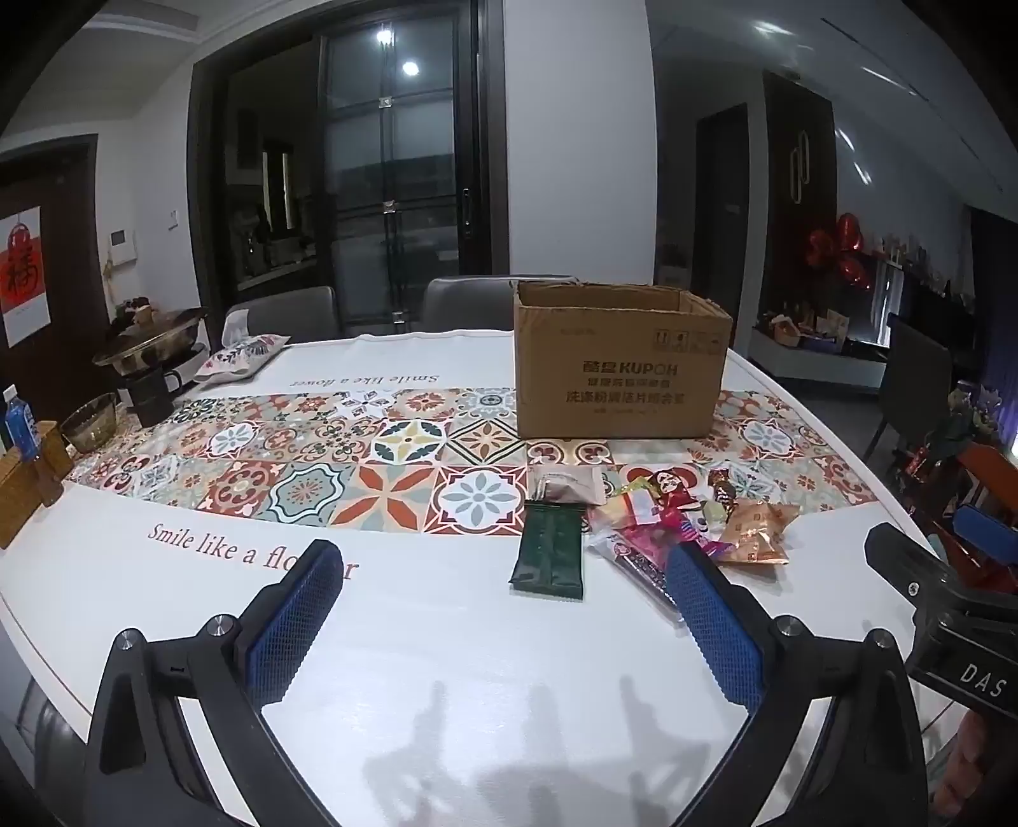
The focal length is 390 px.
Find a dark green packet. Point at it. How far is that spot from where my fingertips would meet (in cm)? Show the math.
Where the fingertips would meet: pixel (503, 534), depth: about 13.1 cm
Dark green packet: pixel (549, 567), depth: about 27.2 cm
Ahead = object depth - fingertip depth = 27.2 - 13.1 = 14.1 cm
Right of the fingertips: about 3.3 cm
Down from the fingertips: about 6.3 cm
Distance = sqrt(ahead^2 + right^2 + down^2) = sqrt(14.1^2 + 3.3^2 + 6.3^2) = 15.8 cm
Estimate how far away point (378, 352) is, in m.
0.72
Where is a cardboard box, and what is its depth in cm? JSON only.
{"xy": [609, 360], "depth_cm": 37.7}
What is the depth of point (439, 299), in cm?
83.9
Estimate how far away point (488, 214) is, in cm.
135.0
